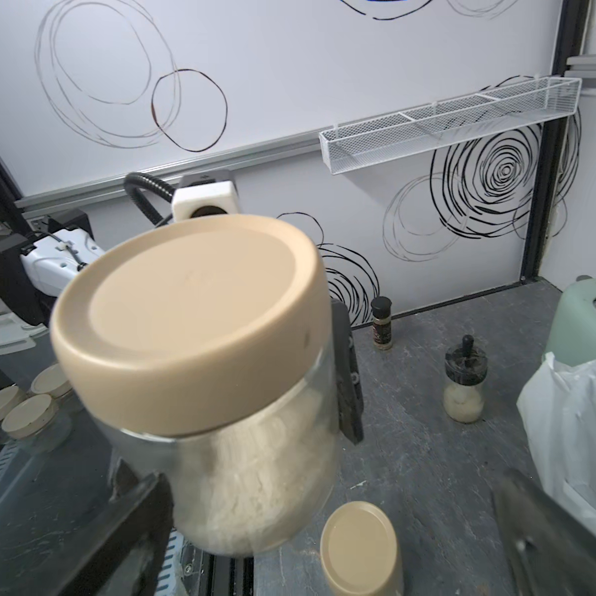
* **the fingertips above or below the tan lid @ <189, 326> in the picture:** below
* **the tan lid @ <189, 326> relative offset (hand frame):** left 37 mm; up 44 mm; forward 10 mm
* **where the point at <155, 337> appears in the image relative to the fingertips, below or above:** above
